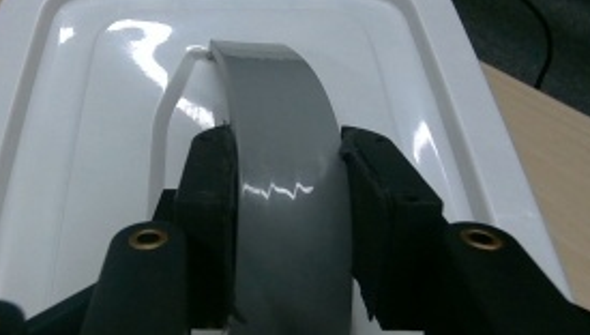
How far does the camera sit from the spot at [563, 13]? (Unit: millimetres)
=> 1455 mm.
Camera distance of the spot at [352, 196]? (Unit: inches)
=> 3.6 in.
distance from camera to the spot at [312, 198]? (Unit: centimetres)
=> 9.1 cm.
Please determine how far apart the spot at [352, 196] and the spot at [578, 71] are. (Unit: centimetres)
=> 148.7 cm.
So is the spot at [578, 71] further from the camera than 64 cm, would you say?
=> Yes.
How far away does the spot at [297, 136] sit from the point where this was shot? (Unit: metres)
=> 0.100 m.
